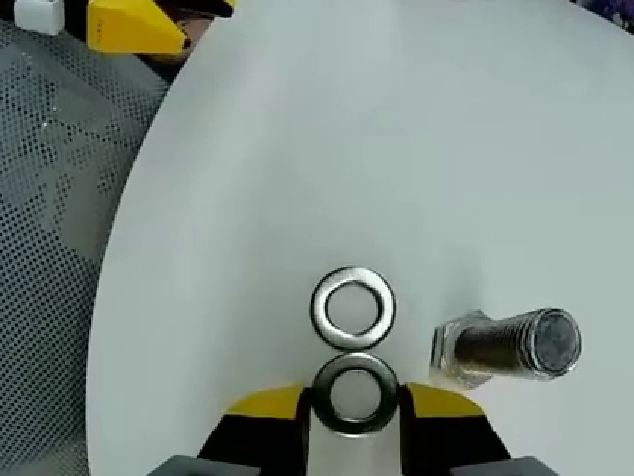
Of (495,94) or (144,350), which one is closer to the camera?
(144,350)

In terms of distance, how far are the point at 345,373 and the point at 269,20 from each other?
260mm

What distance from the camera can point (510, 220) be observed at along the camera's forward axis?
0.141 metres

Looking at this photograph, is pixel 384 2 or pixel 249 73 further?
pixel 384 2

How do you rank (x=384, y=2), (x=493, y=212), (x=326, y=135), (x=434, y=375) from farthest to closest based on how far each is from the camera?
(x=384, y=2) → (x=326, y=135) → (x=493, y=212) → (x=434, y=375)

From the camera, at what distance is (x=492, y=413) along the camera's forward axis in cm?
11.1

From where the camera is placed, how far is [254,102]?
0.599 feet

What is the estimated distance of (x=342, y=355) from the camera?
12.6 centimetres

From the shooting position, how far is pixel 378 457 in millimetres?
110

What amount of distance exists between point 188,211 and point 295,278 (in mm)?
68

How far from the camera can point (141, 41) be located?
0.349 ft

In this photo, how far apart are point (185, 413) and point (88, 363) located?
69 millimetres

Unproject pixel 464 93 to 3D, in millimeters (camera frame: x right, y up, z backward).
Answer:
(91, 93, -172)

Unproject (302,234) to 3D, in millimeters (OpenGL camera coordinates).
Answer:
(-7, 2, -148)

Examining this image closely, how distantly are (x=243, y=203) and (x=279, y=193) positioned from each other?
19mm

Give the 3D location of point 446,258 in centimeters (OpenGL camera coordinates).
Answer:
(5.9, -0.9, -13.8)

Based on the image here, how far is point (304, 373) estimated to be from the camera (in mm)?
126

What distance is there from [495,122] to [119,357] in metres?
0.249

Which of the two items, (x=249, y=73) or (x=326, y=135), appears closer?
(x=326, y=135)

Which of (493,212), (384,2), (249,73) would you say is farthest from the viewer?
(384,2)

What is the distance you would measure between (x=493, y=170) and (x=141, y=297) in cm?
19.6

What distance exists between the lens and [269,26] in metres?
0.216

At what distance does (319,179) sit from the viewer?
0.158m
